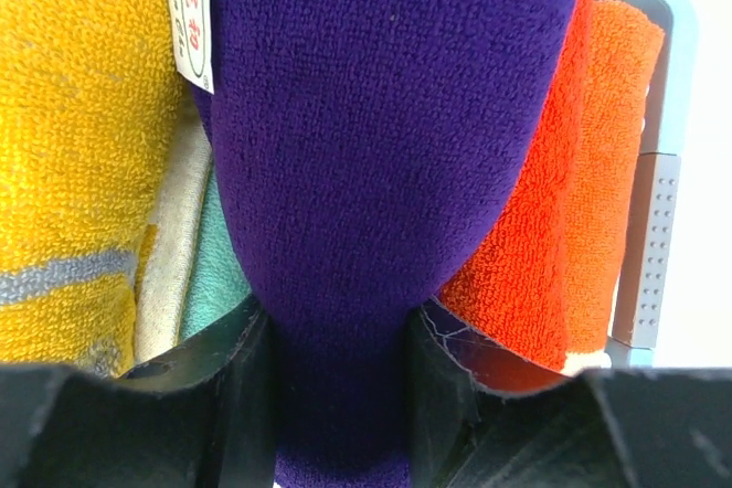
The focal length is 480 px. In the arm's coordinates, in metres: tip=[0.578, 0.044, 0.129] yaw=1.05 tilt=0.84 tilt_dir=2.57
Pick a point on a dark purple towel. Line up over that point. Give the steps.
Dark purple towel: pixel (377, 179)
Spot straight below the gripper: (340, 278)
Gap right in the picture: about 0.005 m
Gap up in the picture: about 0.028 m
Picture right, in the arm's axes = (cos(yaw), sin(yaw)) = (cos(1.05), sin(1.05)) = (0.498, 0.867)
Picture up, in the arm's axes = (-sin(yaw), cos(yaw)) = (-0.867, 0.498)
Move = gap right * picture right + gap up * picture up = 0.005 * (0.498, 0.867) + 0.028 * (-0.867, 0.498) = (-0.022, 0.018) m
New position = tip + move = (0.578, 0.044) + (-0.022, 0.018) = (0.556, 0.062) m
Length of the move = sqrt((-0.022)^2 + 0.018^2) = 0.028 m
Lined up before the move (within 0.02 m)? 0.028 >= 0.02, so no
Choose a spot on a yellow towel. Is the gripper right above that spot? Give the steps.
Yellow towel: pixel (1, 125)
Spot straight below the gripper: (340, 278)
Gap right in the picture: about -0.064 m
Gap up in the picture: about 0.038 m
Picture right, in the arm's axes = (cos(yaw), sin(yaw)) = (cos(1.05), sin(1.05)) = (0.498, 0.867)
Picture up, in the arm's axes = (-sin(yaw), cos(yaw)) = (-0.867, 0.498)
Move = gap right * picture right + gap up * picture up = -0.064 * (0.498, 0.867) + 0.038 * (-0.867, 0.498) = (-0.065, -0.037) m
New position = tip + move = (0.578, 0.044) + (-0.065, -0.037) = (0.513, 0.007) m
Length of the move = sqrt((-0.065)^2 + (-0.037)^2) = 0.075 m
Lined up (within 0.02 m)? 0.075 >= 0.02, so no
